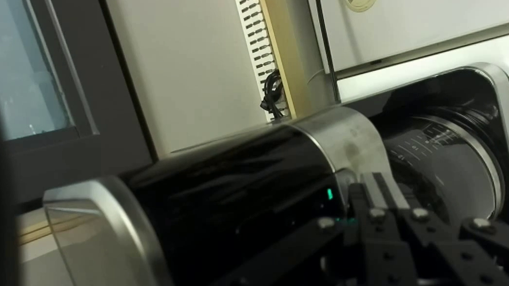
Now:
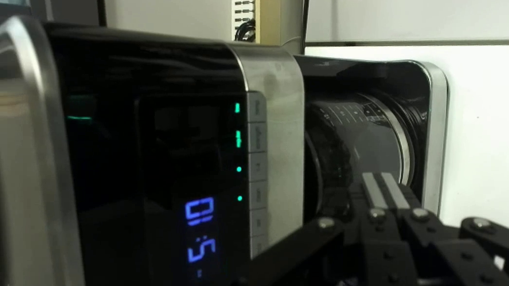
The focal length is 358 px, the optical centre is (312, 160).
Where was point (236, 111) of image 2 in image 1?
[330, 198]
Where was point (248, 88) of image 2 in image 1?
[334, 169]
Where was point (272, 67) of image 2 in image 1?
[348, 135]
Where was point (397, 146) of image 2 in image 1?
[480, 164]
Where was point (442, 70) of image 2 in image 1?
[496, 65]
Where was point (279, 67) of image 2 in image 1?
[354, 132]
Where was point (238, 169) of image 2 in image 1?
hidden
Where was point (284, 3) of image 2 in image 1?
[299, 42]
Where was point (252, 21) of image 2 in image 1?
[276, 71]
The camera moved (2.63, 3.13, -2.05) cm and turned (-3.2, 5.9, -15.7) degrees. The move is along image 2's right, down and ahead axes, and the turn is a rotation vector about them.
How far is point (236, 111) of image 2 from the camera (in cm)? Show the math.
Match in image 1: (330, 198)
Lens distortion: small
Without the rotation = (330, 198) rotated by (3.2, -5.9, 15.7) degrees = (285, 177)
Disparity in y = 177 - 111 = 66 px
Pixels from centre = 177 - 160 = 17 px
Depth = (focal length · move down - pixels from centre · move ahead) / disparity = (358 · 3.13 - 17 · (-2.05)) / 66 = (1120.54 - (-34.85)) / 66 = 1155.39 / 66 = 17.5 cm
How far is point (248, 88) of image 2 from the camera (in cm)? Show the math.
Match in image 1: (334, 169)
Lens distortion: small
Without the rotation = (334, 169) rotated by (3.2, -5.9, 15.7) degrees = (297, 150)
Disparity in y = 150 - 88 = 62 px
Pixels from centre = 150 - 160 = -10 px
Depth = (focal length · move down - pixels from centre · move ahead) / disparity = (358 · 3.13 - (-10) · (-2.05)) / 62 = (1120.54 - 20.5) / 62 = 1100.04 / 62 = 17.7 cm
